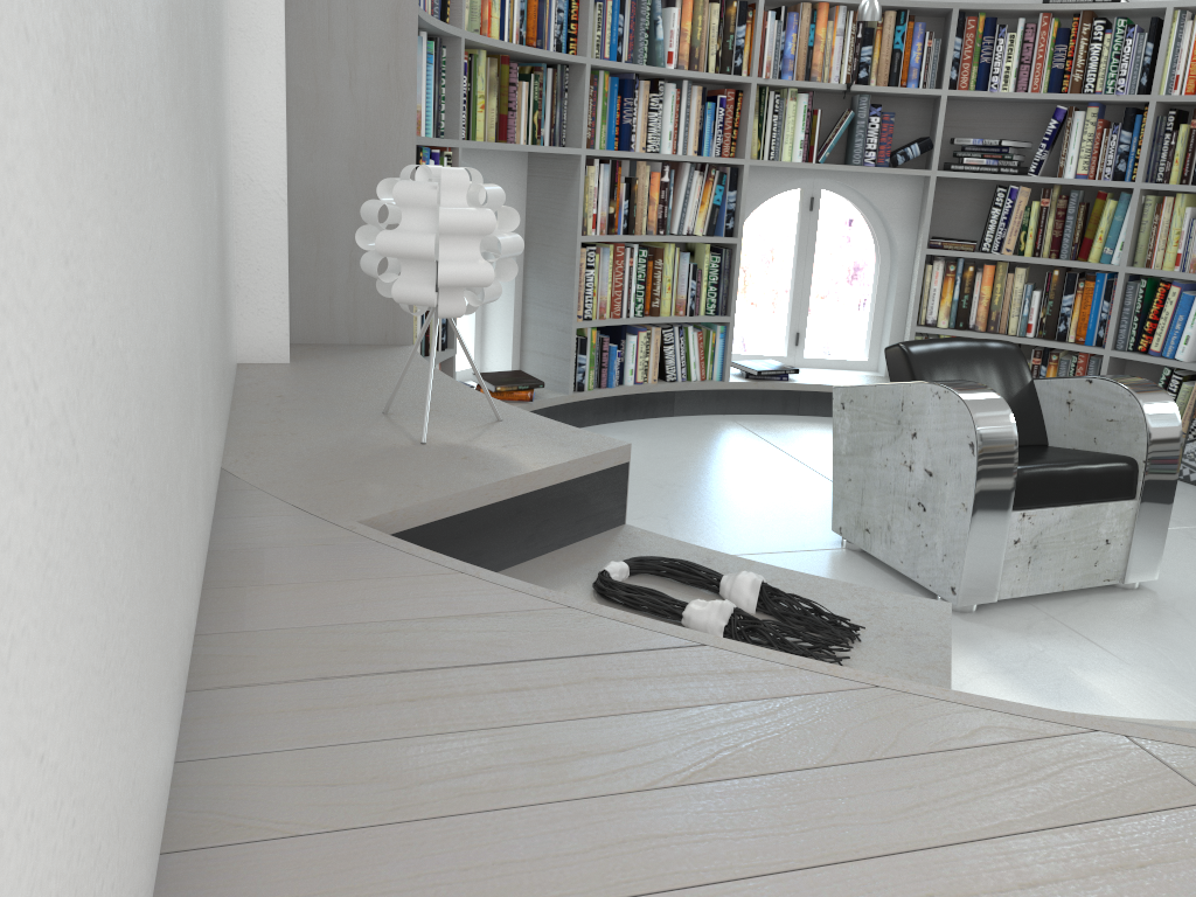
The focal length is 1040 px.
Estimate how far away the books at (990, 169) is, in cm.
516.9
